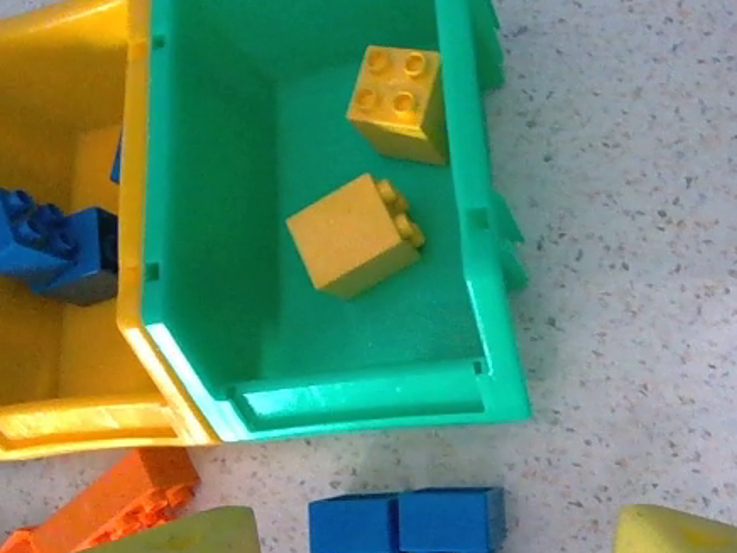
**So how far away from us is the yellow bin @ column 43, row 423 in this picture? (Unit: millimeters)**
282 mm

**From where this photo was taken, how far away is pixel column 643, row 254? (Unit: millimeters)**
245 mm

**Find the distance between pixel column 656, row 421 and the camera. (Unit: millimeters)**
231 mm

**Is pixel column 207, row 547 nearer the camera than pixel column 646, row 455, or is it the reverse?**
pixel column 207, row 547

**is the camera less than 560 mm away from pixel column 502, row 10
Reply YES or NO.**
YES

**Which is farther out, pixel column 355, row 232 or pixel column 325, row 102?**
pixel column 325, row 102

